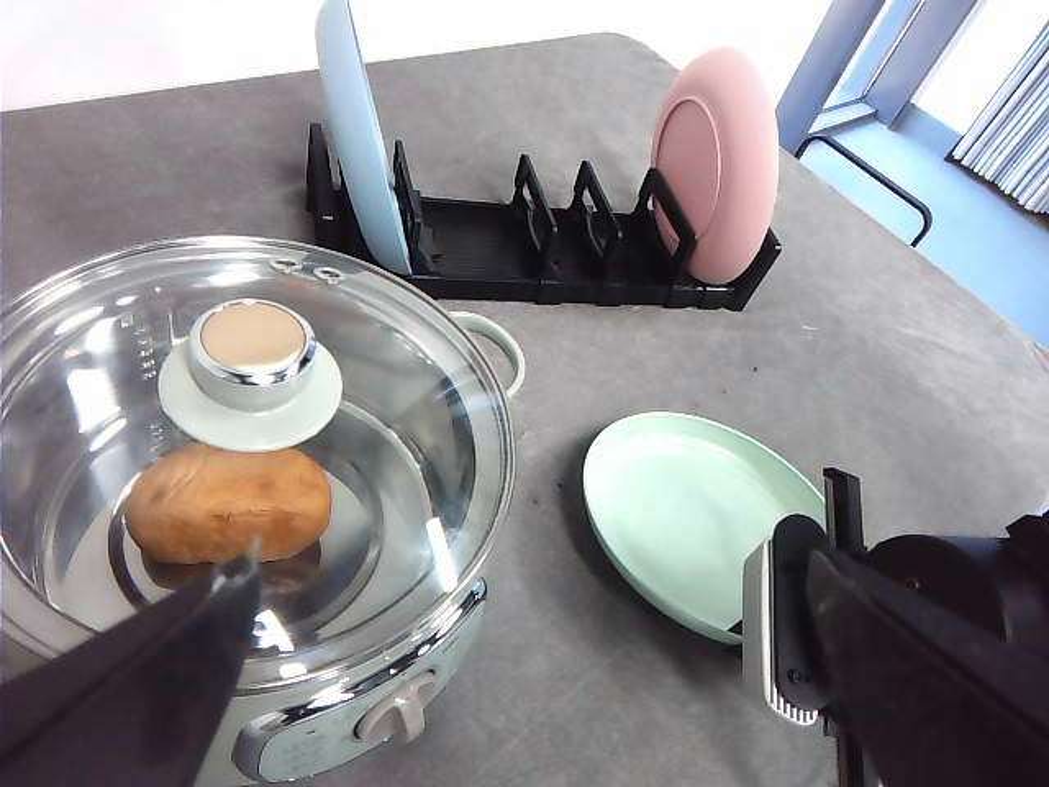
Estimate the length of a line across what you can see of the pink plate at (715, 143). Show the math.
Physical size ≈ 19.3 cm
Edges: (715, 50), (715, 282)
Size in the image = 282 - 50 = 232 px
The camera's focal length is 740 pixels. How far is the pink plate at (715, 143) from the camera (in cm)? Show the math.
Depth = focal length · physical size / size in the image = 740 · 19.3 / 232 = 61.6 cm
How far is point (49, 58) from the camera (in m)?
0.634
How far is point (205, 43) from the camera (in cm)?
72.2
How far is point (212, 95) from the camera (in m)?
0.726
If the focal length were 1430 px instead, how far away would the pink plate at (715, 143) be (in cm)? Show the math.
Depth = focal length · physical size / size in the image = 1430 · 19.3 / 232 = 119.0 cm
